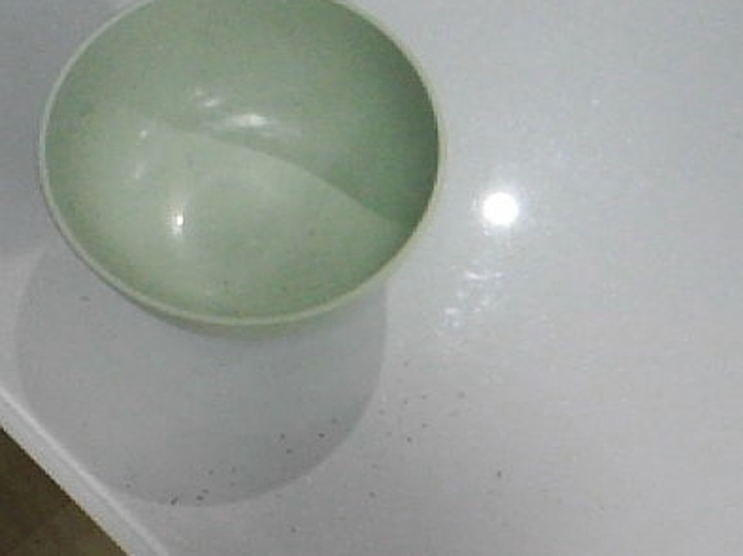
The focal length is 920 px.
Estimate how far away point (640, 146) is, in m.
0.375
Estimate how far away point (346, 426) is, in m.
0.330
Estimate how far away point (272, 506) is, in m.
0.319
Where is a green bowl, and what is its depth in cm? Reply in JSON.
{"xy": [238, 138], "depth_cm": 34.7}
